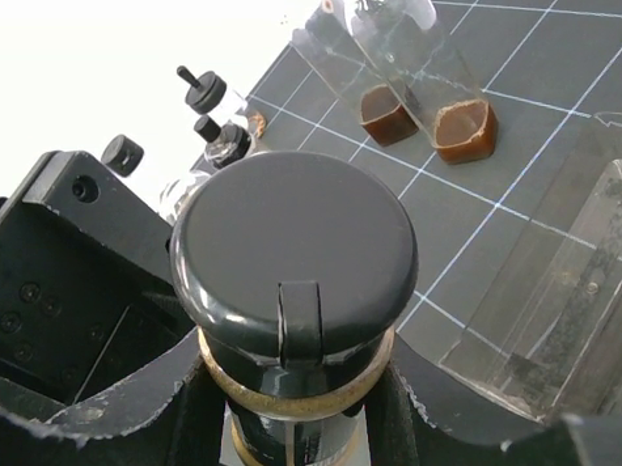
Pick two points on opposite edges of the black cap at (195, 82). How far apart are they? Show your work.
Real size ≈ 6.9 cm
Endpoints: (180, 67), (217, 104)
Size in pixels = √((217 − 180)² + (104 − 67)²) = 52 px
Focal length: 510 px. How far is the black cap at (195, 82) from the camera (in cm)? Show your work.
Depth = focal length × real size / size in pixels = 510 × 6.9 / 52 = 67.7 cm
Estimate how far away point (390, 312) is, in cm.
8.1
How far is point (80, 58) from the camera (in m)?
0.758
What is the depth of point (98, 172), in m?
0.151
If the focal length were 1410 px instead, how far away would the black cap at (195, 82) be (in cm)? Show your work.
Depth = focal length × real size / size in pixels = 1410 × 6.9 / 52 = 187.1 cm
